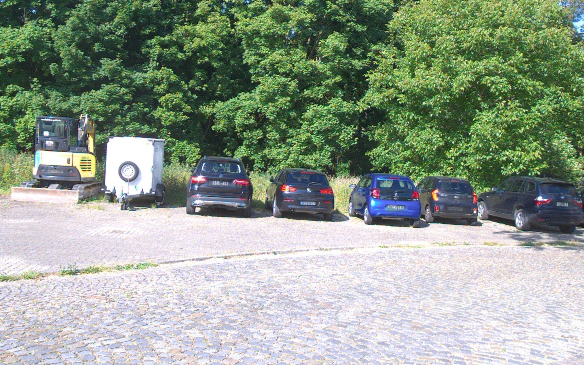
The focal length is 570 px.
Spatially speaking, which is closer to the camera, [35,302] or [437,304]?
[35,302]

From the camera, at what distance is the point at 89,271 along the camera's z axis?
7.87m

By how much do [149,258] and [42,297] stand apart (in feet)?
9.00

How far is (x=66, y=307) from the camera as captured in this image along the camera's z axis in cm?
569

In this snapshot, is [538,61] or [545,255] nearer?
[545,255]

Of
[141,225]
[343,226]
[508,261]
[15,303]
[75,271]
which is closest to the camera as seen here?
[15,303]

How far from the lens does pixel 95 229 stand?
12.3 m

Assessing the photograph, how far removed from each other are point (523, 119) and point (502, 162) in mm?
2136

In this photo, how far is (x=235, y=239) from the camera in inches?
463

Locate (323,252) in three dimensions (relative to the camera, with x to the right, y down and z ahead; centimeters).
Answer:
(59, 126, 1080)

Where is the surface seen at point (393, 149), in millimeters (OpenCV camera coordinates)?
(5308, -1643, 30014)

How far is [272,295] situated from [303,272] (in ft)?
5.77

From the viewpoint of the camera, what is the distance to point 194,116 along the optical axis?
3031 cm

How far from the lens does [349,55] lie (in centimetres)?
2972

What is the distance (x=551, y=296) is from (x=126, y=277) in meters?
5.76

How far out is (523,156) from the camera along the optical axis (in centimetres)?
2532

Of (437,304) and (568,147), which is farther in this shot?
(568,147)

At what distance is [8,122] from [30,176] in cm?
733

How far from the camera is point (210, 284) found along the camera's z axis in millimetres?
7362

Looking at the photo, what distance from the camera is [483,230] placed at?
1639cm

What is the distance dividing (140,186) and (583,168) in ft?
113

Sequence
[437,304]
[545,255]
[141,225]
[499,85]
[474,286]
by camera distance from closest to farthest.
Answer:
[437,304]
[474,286]
[545,255]
[141,225]
[499,85]

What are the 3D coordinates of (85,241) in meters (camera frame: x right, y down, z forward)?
(-3.77, 1.03, 10.40)
